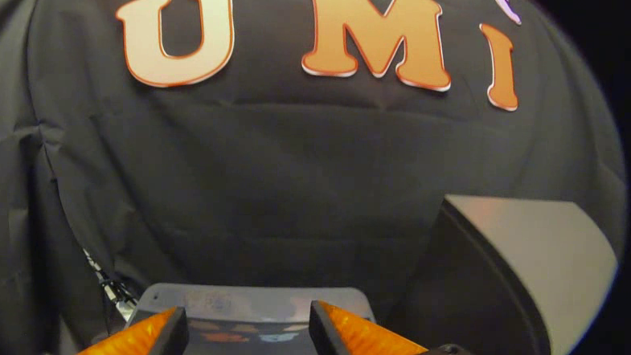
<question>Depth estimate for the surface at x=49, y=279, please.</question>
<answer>15.6 in.</answer>
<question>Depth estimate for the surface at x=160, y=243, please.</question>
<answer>25.8 in.</answer>
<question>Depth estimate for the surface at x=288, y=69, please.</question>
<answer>19.8 in.</answer>
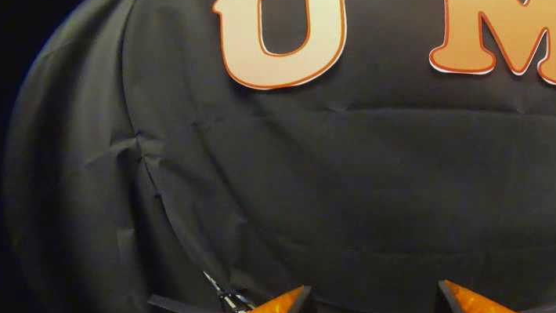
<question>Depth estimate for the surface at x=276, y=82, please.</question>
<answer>19.0 in.</answer>
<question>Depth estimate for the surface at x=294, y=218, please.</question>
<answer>23.4 in.</answer>
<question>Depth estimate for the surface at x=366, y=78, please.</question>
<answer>15.8 in.</answer>
